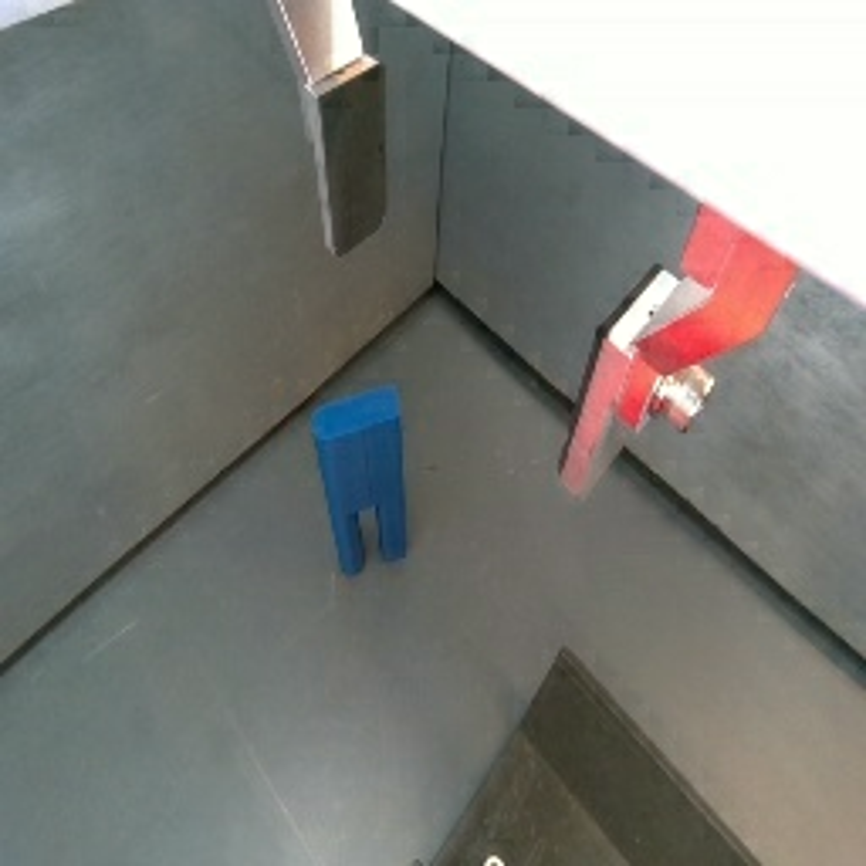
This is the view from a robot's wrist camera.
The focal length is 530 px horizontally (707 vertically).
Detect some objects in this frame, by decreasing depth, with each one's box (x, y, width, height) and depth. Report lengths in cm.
dark metal tray: [433, 650, 325, 216], 24.9 cm
blue plastic block: [311, 386, 95, 189], 23.7 cm

